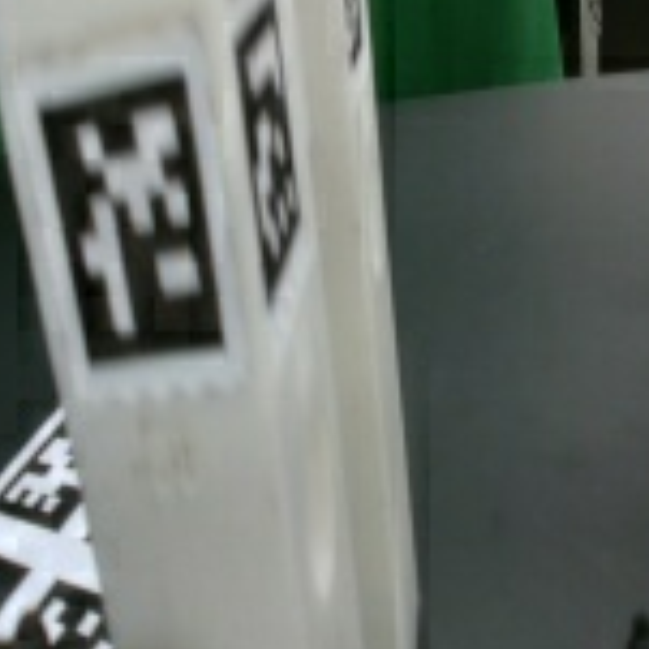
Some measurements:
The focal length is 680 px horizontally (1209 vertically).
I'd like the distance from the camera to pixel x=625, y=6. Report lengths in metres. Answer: ~1.88 m.
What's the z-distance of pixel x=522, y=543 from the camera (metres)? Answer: ~0.21 m.
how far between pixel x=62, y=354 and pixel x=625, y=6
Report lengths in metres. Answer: ~2.04 m.
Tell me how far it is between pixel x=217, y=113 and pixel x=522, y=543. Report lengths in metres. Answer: ~0.16 m.
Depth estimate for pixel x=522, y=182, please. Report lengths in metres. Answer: ~0.38 m.
